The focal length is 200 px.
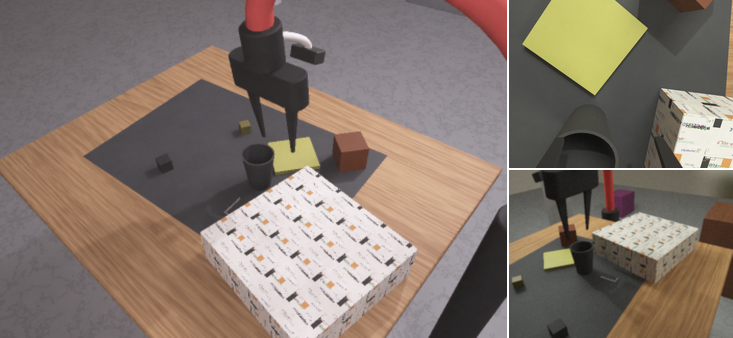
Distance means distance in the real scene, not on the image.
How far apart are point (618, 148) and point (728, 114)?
0.143 metres

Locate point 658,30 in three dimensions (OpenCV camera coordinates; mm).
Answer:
(43, -61, 236)

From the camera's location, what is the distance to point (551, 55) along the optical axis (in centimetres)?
22.4

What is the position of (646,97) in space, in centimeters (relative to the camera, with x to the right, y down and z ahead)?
(3.2, 1.7, 25.8)

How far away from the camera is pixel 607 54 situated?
229mm

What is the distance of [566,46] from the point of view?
0.223m

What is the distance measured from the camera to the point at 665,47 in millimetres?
242

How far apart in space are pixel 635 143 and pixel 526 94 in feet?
0.499

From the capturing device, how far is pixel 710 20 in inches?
9.36

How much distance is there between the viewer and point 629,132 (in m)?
0.270

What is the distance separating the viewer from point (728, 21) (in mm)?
240

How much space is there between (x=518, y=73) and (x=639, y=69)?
0.144 metres

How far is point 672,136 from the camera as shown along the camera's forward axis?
202mm

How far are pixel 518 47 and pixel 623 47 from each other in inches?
4.66

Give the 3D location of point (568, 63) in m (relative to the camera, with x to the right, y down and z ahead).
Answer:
(-0.059, -0.023, 0.229)

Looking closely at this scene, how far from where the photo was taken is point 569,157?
21.9 centimetres
